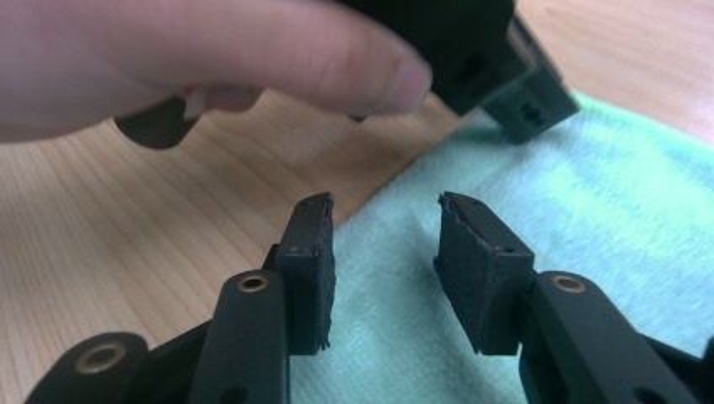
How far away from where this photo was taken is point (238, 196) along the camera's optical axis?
0.484 feet

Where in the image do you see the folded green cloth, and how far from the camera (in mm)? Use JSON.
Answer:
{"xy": [539, 219], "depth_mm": 104}

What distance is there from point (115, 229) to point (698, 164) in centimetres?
21.6

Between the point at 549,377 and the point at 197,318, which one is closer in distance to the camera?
the point at 549,377

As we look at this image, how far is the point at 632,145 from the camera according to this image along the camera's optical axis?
0.432ft

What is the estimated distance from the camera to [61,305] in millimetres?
130

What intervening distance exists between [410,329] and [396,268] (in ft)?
0.05

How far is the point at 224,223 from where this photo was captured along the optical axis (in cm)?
14.1

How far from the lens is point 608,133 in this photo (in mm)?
135

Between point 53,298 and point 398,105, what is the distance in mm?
141

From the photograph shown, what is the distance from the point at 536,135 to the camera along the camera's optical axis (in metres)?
0.14

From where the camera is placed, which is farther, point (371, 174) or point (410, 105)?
point (371, 174)

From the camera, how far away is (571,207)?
0.348ft

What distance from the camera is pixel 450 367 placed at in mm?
85

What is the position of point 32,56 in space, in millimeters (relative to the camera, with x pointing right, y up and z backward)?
(-60, 27, -67)

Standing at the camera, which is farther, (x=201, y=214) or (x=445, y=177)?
(x=201, y=214)

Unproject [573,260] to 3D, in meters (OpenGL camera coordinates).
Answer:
(0.059, -0.016, -0.098)

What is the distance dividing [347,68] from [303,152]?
87mm
